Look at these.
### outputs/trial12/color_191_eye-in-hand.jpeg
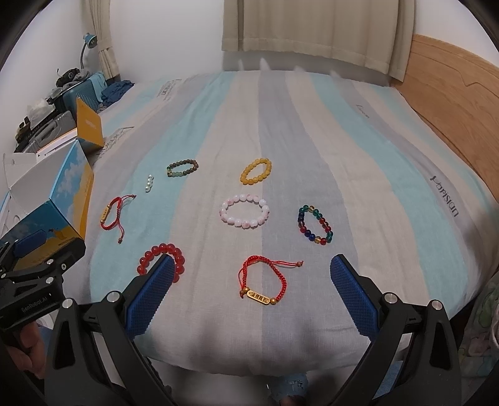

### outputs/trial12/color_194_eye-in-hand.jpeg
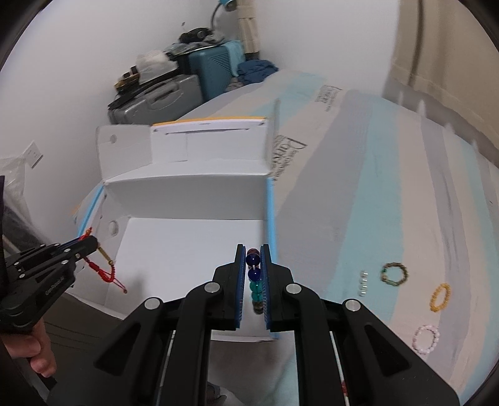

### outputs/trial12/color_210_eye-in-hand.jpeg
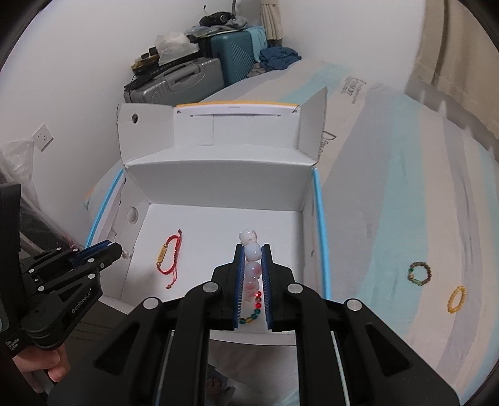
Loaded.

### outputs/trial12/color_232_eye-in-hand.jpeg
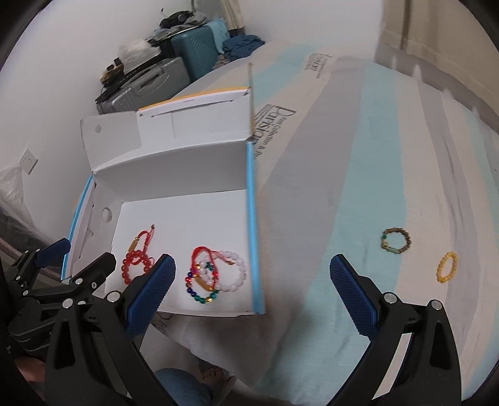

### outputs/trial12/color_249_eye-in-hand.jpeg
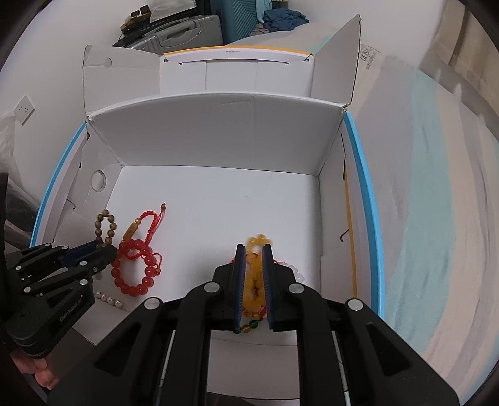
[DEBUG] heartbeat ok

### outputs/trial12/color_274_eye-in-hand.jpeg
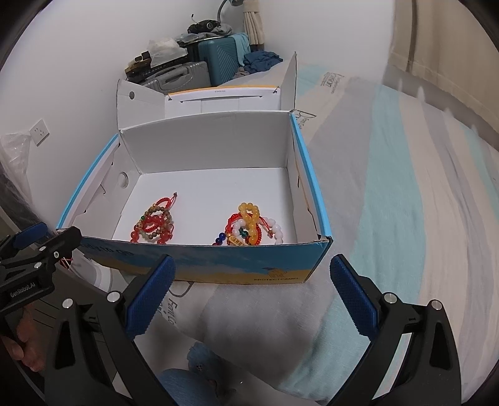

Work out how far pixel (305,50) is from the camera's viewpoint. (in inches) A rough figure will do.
36 in
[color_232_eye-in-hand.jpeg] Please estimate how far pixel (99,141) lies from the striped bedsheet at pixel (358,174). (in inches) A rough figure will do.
23 in
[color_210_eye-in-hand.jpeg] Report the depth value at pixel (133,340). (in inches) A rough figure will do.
2 in
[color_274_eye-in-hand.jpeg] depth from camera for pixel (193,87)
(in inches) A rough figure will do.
32 in
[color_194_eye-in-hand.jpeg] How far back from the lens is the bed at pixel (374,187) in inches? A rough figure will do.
17 in
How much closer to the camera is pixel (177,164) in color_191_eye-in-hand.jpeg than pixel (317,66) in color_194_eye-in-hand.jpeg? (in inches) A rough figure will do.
20 in
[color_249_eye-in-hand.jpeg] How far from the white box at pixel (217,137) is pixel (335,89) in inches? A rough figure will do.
6 in
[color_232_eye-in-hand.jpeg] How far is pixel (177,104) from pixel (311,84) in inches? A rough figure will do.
20 in
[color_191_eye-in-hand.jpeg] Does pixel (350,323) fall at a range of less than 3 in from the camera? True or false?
false
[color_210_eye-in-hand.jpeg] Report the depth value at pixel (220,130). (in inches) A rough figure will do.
19 in
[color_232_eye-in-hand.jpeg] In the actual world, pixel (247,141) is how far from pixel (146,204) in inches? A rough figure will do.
11 in
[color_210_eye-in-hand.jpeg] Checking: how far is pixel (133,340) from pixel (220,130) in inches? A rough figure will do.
20 in
